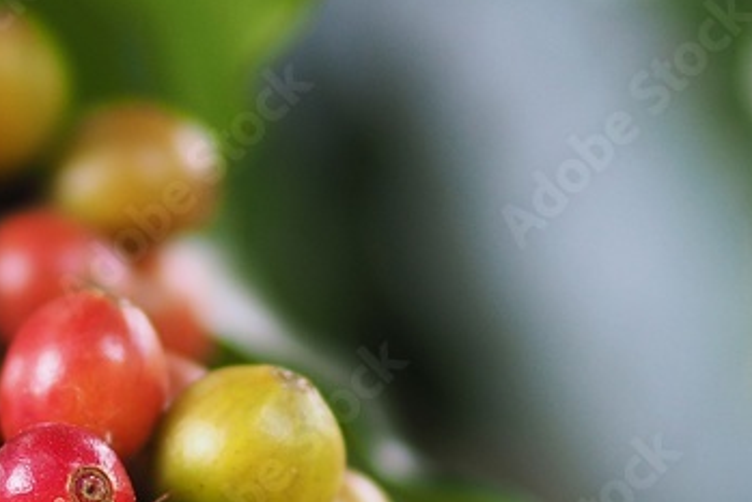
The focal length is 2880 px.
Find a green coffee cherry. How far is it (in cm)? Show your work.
Location: (251, 453)
Edges: (173, 406), (330, 500)
Span in the image = sqrt((330 - 173)**2 + (500 - 406)**2) = 183 px
Actual span ~ 1.3 cm
Distance from the camera = focal length * actual span / span in the image = 2880 * 1.3 / 183 = 20.5 cm
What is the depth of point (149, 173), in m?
0.265
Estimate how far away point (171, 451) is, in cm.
21.4
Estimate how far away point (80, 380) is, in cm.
21.0
